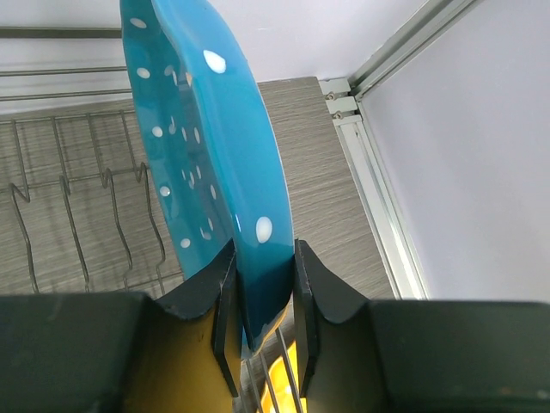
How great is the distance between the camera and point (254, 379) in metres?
0.348

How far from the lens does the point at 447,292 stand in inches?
19.35

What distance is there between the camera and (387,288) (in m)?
0.432

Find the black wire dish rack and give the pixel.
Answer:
(82, 202)

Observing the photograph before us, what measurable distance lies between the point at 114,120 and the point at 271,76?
0.636 feet

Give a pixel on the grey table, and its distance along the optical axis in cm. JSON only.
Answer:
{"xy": [318, 172], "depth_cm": 43.2}

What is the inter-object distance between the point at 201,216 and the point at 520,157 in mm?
345

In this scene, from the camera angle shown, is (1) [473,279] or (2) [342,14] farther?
(1) [473,279]

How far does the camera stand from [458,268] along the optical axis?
464mm

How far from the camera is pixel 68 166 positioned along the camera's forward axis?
0.325 meters

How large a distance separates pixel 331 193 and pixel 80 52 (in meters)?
0.301

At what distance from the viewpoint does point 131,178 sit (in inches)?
13.60

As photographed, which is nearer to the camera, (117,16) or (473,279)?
(117,16)

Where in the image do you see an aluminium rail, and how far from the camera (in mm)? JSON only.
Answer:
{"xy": [378, 181], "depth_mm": 495}

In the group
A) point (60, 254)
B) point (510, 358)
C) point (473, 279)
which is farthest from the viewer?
point (473, 279)

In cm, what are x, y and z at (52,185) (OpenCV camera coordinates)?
(-21.2, -2.0, 31.7)

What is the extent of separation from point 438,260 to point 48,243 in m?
0.486

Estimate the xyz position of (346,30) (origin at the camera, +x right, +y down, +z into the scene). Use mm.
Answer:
(80, -200, 381)

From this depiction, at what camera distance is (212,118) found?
0.094 meters

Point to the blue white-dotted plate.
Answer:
(202, 129)

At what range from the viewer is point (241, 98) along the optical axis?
0.324 feet
